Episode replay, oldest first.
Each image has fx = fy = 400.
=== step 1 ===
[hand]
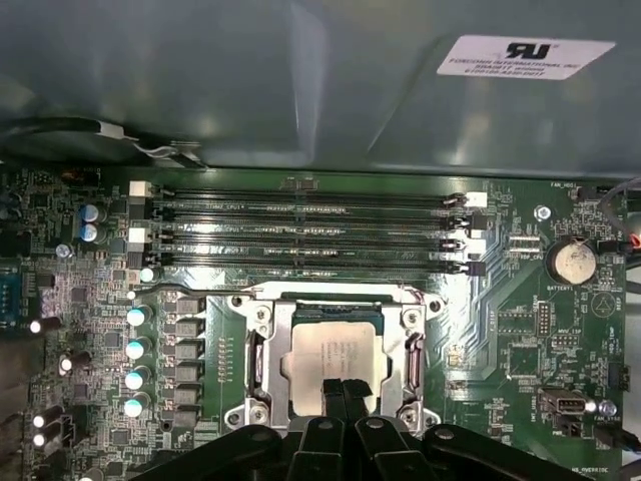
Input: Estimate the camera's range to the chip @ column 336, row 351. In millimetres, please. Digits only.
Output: 181
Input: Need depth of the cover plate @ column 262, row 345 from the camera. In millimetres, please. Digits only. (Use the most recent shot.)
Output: 181
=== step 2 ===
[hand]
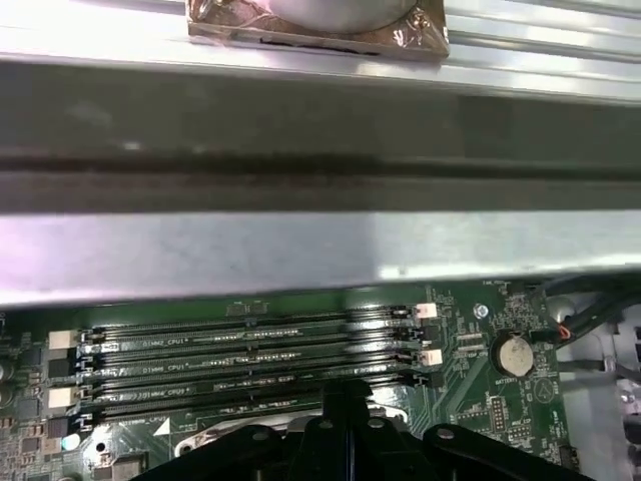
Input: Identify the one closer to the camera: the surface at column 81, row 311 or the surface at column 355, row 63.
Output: surface at column 81, row 311
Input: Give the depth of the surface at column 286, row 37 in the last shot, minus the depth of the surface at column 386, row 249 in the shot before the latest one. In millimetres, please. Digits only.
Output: 37
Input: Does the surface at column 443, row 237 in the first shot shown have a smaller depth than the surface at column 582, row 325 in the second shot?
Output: Yes.
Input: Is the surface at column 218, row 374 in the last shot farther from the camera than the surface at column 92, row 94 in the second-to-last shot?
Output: Yes.
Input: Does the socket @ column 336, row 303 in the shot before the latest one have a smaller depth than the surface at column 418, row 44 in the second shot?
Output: Yes.
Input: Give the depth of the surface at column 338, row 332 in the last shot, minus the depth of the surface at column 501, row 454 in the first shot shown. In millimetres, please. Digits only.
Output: 85
